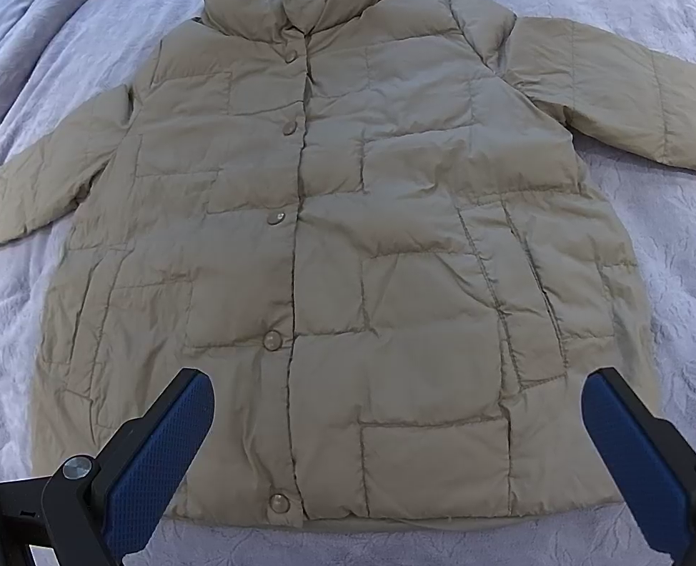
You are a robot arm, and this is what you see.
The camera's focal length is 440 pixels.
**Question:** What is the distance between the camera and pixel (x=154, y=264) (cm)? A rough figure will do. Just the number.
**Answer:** 37

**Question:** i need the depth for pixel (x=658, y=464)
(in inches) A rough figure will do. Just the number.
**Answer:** 3

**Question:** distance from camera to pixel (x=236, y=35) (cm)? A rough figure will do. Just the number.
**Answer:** 44

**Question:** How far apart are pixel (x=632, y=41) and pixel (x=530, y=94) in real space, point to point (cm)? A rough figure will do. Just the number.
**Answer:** 18

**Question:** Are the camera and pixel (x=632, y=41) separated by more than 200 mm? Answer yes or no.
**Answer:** Yes

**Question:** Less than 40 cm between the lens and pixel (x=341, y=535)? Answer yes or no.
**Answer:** Yes

